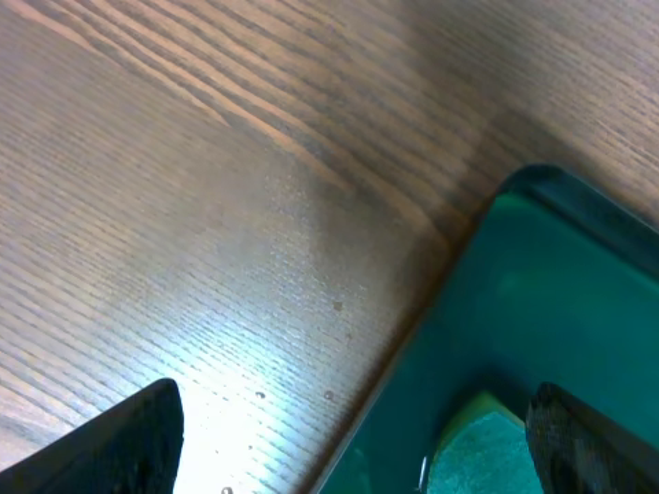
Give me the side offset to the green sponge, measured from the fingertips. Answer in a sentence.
Seen from the wrist camera, the green sponge is offset from the fingertips by 6.3 centimeters to the right.

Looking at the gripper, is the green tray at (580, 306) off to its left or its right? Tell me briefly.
The green tray lies to the gripper's right.

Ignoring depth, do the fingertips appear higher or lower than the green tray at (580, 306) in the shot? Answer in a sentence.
The fingertips are lower in the shot.

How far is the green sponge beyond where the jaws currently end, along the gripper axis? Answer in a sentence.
The remaining forward travel before the fingers are even with the green sponge is 7.8 centimeters.

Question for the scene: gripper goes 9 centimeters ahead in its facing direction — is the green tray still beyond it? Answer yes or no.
Yes

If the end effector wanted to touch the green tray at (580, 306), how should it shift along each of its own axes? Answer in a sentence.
Move 12.7 centimeters to the right, 6.8 centimeters down and 14.0 centimeters forward.

